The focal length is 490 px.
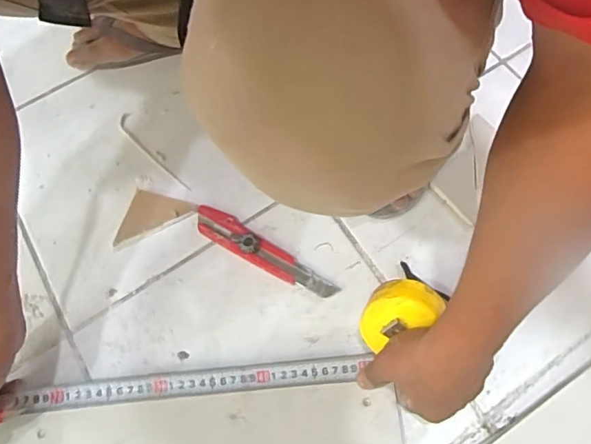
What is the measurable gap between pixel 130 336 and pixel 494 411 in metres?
0.364

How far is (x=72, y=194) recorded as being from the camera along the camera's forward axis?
0.576 metres

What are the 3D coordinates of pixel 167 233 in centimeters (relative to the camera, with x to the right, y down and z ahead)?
(-13.9, 0.9, 54.8)

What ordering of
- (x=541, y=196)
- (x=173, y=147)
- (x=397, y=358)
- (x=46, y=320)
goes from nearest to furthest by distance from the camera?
1. (x=541, y=196)
2. (x=397, y=358)
3. (x=46, y=320)
4. (x=173, y=147)

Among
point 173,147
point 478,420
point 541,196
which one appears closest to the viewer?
point 541,196

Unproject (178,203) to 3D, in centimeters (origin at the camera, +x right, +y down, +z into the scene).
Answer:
(-12.9, -2.4, 55.3)

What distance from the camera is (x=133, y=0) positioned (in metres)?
0.485

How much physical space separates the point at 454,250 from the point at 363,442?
0.208 m

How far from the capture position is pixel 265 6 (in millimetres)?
184

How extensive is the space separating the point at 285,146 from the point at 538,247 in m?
0.168

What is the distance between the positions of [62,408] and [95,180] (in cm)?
24.1

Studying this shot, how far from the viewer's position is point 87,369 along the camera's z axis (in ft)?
1.679

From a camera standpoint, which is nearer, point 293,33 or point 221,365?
point 293,33

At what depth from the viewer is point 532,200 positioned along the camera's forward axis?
0.874ft

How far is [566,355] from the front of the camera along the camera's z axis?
0.476m

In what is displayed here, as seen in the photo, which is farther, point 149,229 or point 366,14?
point 149,229

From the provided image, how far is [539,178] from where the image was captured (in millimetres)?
260

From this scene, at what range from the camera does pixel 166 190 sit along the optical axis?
564 millimetres

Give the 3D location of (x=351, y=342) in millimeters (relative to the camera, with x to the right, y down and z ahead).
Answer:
(58, 117, 500)

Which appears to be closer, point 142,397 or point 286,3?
point 286,3

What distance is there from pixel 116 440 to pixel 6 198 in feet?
0.787

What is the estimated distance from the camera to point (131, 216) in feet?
1.826
